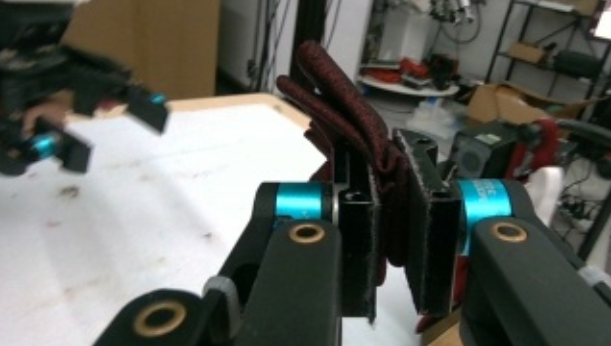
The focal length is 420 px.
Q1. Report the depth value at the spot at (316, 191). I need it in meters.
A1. 0.09 m.

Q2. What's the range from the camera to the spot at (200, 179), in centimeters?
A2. 50 cm.

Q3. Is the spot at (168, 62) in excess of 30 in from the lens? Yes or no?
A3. Yes.

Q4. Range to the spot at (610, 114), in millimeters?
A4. 2197 mm.

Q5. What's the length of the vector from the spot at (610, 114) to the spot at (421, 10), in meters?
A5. 1.29 m.

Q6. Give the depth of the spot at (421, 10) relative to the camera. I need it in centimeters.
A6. 266 cm.

